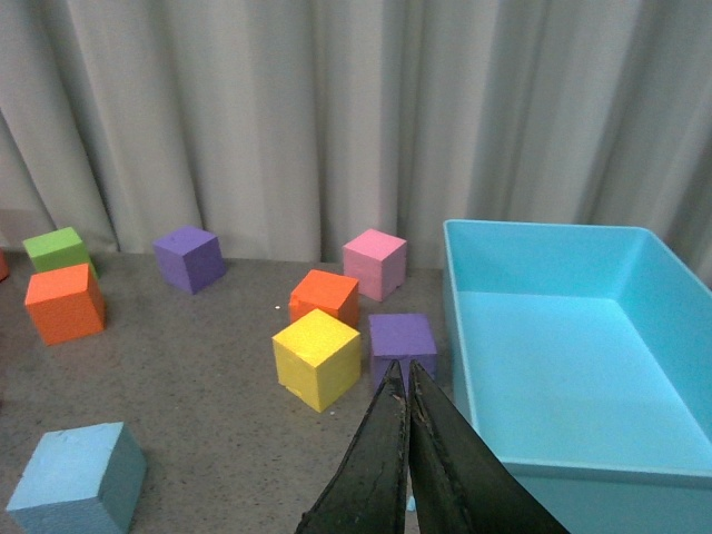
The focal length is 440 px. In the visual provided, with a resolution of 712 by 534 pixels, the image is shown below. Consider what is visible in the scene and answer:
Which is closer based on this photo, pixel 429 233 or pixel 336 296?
pixel 336 296

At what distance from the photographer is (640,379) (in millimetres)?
449

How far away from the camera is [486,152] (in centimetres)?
57.3

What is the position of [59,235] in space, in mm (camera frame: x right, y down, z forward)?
(-406, -51, 600)

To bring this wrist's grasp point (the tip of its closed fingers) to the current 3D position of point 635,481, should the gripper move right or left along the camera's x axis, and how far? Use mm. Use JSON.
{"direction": "right", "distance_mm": 157}

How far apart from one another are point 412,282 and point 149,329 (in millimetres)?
337

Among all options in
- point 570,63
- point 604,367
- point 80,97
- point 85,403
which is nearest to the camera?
point 85,403

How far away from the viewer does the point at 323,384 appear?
15.81 inches

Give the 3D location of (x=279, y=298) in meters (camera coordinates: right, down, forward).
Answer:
(-0.099, 0.034, 0.570)

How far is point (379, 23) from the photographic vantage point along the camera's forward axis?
0.478m

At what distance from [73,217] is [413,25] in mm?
536

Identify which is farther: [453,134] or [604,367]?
[453,134]

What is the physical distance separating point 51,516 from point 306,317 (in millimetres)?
242

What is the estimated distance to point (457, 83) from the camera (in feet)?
1.774

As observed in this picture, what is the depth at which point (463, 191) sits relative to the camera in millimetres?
598

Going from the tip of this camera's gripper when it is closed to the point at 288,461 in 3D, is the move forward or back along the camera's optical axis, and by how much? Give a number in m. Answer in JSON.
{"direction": "forward", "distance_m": 0.275}

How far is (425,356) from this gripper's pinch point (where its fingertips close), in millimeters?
311

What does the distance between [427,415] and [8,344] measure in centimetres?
59.5

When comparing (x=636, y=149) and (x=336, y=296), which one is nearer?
(x=336, y=296)

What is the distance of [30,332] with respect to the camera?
523mm

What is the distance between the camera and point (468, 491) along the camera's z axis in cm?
6.3

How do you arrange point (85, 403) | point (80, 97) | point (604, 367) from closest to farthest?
point (85, 403) < point (604, 367) < point (80, 97)

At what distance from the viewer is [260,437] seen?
1.295 feet

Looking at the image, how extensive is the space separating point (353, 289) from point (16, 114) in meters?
0.476

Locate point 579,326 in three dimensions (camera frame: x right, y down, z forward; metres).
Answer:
(0.262, 0.064, 0.520)

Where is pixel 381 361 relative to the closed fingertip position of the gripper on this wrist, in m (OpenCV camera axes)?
(0.014, 0.057, 0.299)

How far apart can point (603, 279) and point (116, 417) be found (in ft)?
1.869
